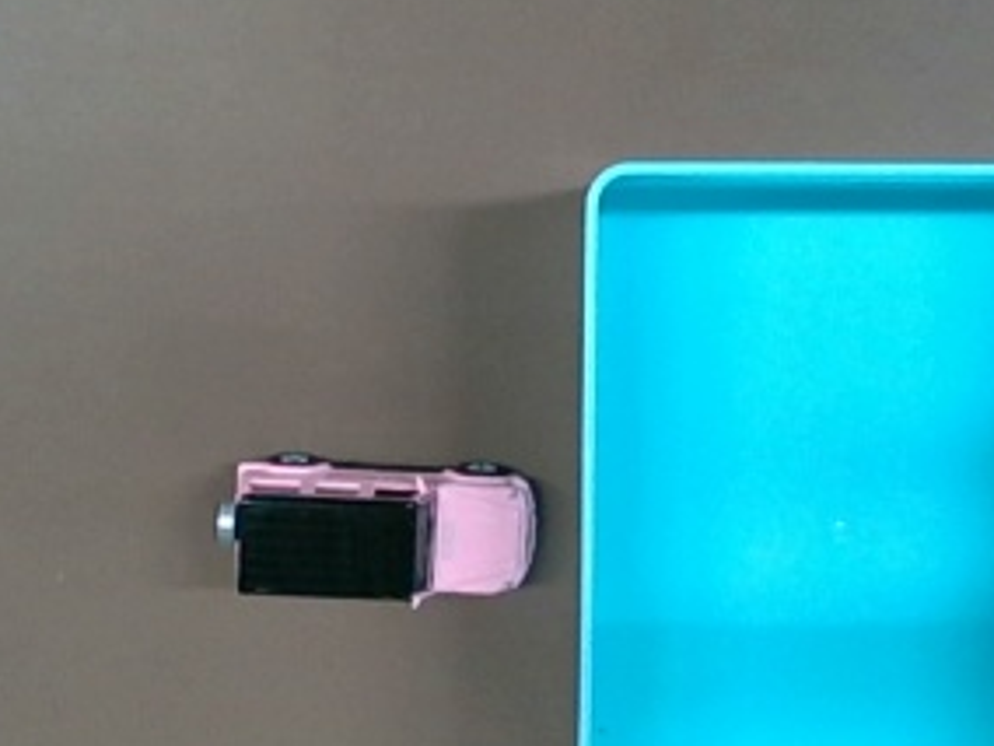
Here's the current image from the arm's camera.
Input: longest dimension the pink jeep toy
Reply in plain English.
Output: close to 130 millimeters
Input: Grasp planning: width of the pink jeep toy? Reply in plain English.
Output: 53 millimeters wide.
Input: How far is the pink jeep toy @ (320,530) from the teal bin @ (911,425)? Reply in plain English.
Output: About 260 millimeters, straight-line.
